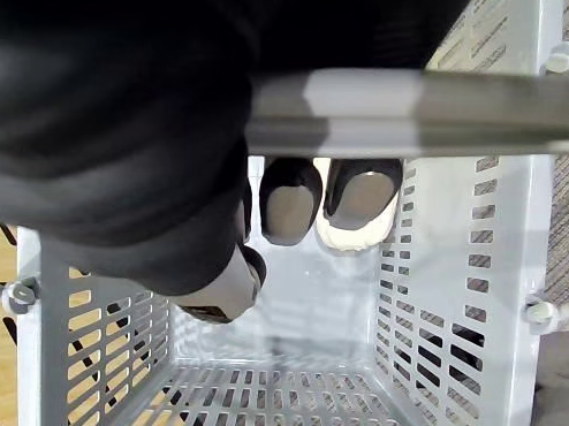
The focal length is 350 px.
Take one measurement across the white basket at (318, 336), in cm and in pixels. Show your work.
True size ≈ 26.5 cm
Endpoints: (19, 336), (535, 336)
Size in the image = 535 − 19 = 516 px
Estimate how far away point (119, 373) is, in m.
0.29
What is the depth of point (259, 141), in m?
0.06
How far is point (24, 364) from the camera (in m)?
0.19
